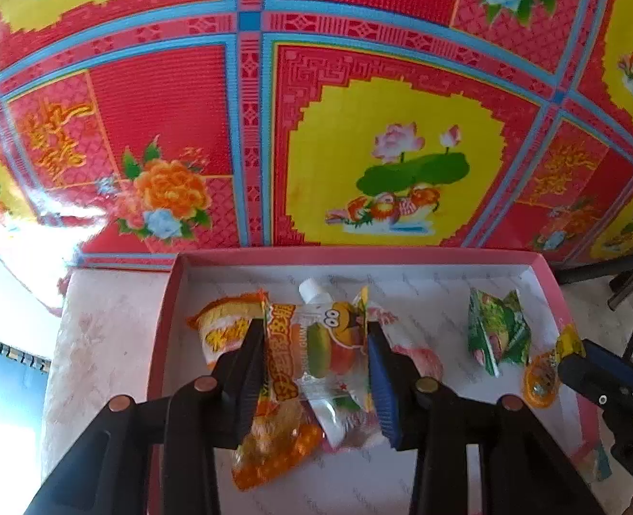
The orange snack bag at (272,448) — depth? 12.1 cm
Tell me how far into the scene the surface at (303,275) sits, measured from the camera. 18.9 cm
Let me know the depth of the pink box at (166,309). 14.3 cm
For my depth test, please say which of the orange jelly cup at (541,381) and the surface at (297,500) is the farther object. The orange jelly cup at (541,381)
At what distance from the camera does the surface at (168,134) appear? 11.0 cm
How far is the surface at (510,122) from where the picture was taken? 11.0 cm
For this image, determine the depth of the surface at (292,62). 9.1 cm
